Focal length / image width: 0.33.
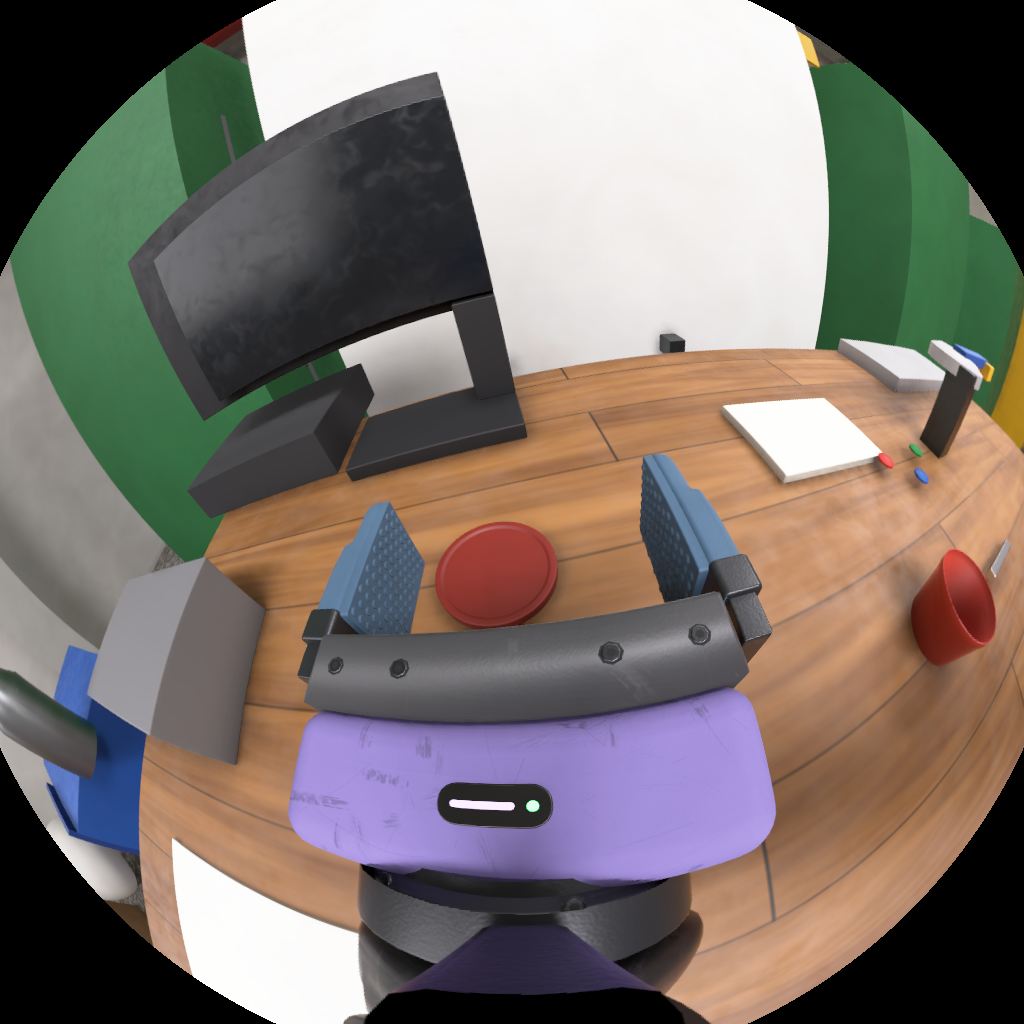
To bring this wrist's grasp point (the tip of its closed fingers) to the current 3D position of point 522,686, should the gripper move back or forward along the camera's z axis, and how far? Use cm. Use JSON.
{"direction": "back", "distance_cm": 7.5}

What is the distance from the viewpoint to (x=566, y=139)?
411 mm

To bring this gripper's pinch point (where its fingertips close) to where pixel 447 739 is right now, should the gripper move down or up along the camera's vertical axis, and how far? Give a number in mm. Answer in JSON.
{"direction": "down", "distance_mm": 39}

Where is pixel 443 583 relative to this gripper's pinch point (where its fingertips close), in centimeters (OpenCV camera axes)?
(-5.5, 5.3, 11.9)

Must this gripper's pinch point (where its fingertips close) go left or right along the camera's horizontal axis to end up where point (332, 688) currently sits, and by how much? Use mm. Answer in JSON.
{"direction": "left", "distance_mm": 44}

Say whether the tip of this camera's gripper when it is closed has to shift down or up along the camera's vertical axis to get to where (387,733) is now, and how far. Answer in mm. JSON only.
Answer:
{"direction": "down", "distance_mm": 41}

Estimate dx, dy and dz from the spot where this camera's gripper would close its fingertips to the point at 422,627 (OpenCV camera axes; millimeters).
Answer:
(-69, 84, 104)

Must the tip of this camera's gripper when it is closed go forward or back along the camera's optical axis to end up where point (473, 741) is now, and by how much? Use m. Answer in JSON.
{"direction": "back", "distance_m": 0.082}

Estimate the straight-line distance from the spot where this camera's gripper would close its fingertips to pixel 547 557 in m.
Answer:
0.125

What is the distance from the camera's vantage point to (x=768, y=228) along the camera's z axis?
518 mm

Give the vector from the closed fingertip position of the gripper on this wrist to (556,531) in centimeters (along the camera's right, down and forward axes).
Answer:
(3.3, 1.4, 14.3)

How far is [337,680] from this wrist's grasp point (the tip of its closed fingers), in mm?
88

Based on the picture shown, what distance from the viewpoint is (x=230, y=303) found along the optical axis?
10.09 inches

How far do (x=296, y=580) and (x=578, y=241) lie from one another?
849mm

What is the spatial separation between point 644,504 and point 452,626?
0.169 m

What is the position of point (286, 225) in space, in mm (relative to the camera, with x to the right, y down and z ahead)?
(-245, -311, 215)

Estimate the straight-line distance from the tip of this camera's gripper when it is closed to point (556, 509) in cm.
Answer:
16.4

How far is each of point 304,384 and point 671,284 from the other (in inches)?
47.73

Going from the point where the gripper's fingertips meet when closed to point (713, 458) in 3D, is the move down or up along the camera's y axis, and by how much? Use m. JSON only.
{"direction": "up", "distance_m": 0.055}

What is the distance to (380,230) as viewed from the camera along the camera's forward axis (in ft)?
0.820
